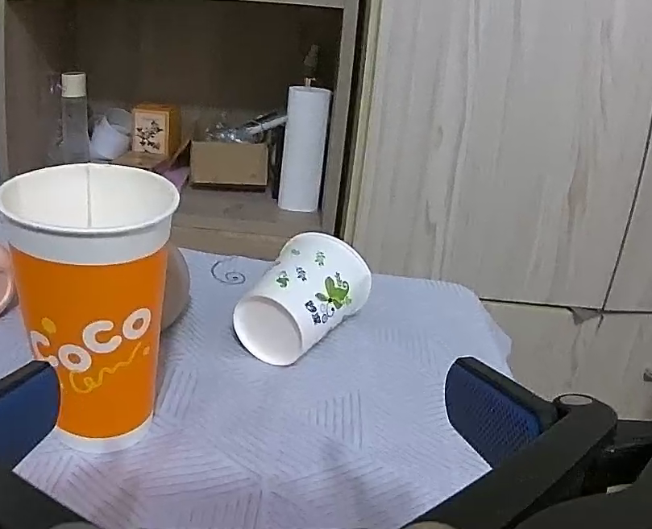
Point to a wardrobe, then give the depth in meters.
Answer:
(581, 74), 0.648 meters

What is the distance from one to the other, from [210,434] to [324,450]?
0.062 metres

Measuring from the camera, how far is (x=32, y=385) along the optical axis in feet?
0.354

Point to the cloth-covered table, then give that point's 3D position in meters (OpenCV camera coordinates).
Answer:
[339,421], at (0.009, 0.091, 0.343)

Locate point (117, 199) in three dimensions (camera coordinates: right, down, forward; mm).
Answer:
(-101, -31, 281)

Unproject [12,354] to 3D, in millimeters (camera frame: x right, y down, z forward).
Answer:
(-195, 59, 342)

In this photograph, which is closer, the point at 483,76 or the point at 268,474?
the point at 268,474

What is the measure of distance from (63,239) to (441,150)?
54.2 cm

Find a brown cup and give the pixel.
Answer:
[178, 288]

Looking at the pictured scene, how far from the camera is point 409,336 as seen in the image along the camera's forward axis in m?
0.434

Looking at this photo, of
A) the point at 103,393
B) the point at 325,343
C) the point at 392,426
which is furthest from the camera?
the point at 325,343

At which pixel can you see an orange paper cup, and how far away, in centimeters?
[91, 308], 24.0 centimeters

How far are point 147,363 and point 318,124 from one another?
0.566 m

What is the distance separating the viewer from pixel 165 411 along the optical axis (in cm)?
32.9

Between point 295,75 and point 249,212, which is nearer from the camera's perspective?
point 249,212

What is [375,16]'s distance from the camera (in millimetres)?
629

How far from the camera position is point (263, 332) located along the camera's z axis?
38.0 centimetres

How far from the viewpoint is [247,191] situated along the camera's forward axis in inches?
34.89

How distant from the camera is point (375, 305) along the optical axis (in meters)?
0.469

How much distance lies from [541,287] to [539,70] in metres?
0.279

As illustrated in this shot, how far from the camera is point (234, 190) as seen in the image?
2.895 ft
